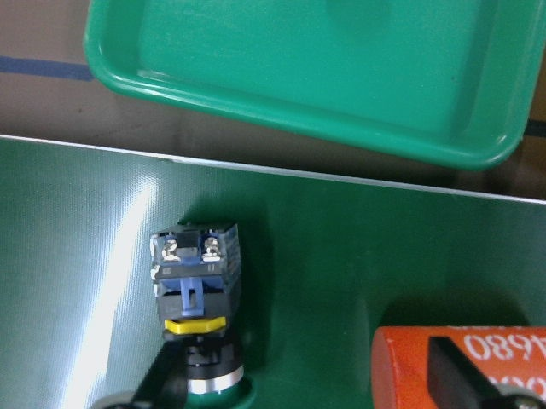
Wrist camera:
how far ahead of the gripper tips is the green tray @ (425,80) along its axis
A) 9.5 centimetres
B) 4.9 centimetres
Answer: A)
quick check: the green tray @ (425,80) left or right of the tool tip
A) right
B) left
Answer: A)
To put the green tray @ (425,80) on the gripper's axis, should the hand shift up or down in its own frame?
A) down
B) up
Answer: B)
